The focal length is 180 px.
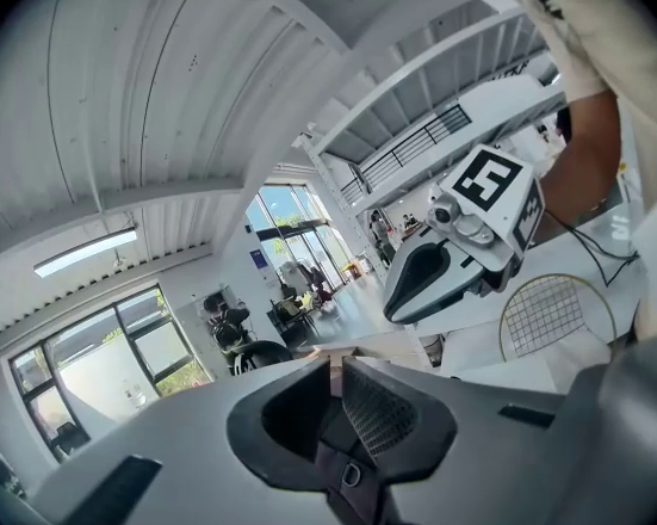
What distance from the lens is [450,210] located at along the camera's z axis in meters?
0.158

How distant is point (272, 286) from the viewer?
13.410 ft

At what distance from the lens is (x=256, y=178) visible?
209.6 centimetres

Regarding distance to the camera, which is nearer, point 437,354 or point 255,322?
point 437,354

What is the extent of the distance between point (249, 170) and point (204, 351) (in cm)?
279.1

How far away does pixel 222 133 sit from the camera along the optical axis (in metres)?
1.459

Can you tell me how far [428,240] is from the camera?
0.616ft

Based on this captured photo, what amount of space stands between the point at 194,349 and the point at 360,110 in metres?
3.494

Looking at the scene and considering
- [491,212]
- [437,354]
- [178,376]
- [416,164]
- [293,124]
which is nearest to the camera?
[491,212]

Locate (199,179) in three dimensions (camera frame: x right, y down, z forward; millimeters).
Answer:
(-1526, -1001, 1791)

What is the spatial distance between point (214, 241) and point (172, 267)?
0.952 meters

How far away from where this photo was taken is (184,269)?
2.921 metres

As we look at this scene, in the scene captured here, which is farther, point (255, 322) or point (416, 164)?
point (255, 322)

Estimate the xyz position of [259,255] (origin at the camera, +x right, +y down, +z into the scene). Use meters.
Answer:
(-1.676, -0.168, 4.220)

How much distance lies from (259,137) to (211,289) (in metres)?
2.767

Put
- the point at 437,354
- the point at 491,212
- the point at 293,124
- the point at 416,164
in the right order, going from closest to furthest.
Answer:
the point at 491,212 → the point at 416,164 → the point at 437,354 → the point at 293,124

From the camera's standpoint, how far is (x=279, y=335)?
11.544ft

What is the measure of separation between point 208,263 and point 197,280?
45.2 centimetres

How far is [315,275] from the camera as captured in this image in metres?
4.917

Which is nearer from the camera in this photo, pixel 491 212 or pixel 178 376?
pixel 491 212

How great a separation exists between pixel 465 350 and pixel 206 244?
4.397 meters

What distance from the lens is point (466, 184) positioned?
145mm

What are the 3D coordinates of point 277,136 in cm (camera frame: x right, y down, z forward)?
(-54.3, -134.0, 167.2)
